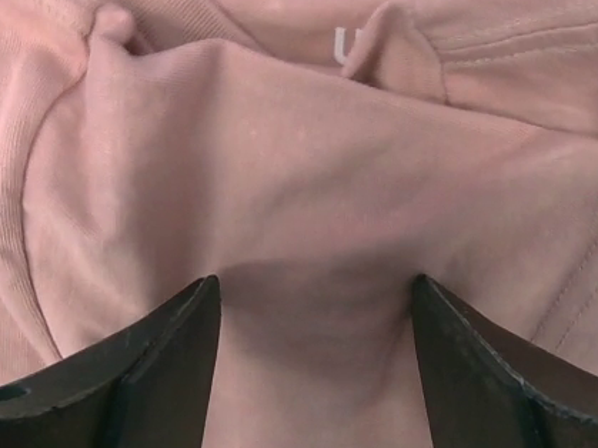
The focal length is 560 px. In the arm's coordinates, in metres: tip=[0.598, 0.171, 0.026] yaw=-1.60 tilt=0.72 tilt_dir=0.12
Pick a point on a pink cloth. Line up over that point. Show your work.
Pink cloth: pixel (534, 130)
Where the gripper would land: (314, 288)
Offset right in the image ≈ 0.054 m
Offset up in the image ≈ 0.042 m
Image right, in the arm's axes = (cos(yaw), sin(yaw)) = (cos(-1.60), sin(-1.60)) = (-0.029, -1.000)
Image up, in the arm's axes = (-sin(yaw), cos(yaw)) = (1.000, -0.029)
Move = offset right × image right + offset up × image up = 0.054 × (-0.029, -1.000) + 0.042 × (1.000, -0.029) = (0.040, -0.055) m
New position = tip + move = (0.598, 0.171) + (0.040, -0.055) = (0.638, 0.116) m
Distance to move = √(0.040² + (-0.055)²) = 0.068 m
Lined up before the move (within 0.02 m)? 0.068 ≥ 0.02, so no
